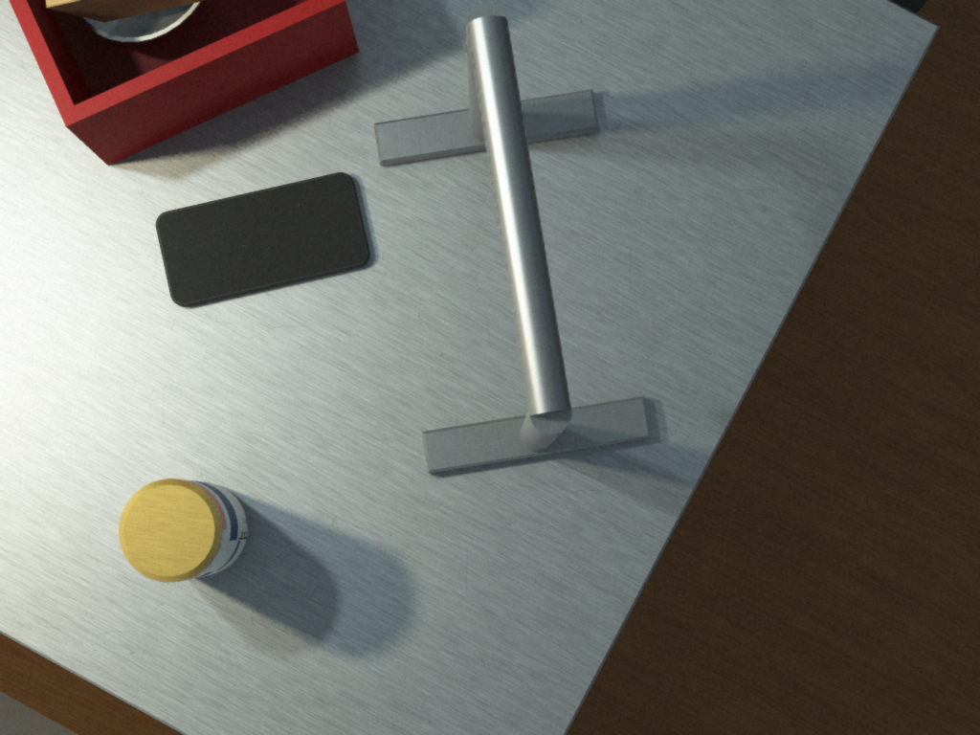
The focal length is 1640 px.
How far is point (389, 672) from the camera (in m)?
1.152
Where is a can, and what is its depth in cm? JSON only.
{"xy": [182, 529], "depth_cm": 103.9}
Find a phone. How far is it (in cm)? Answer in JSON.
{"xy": [262, 239], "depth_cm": 117.1}
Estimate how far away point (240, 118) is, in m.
1.187
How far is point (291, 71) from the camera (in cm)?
116.4
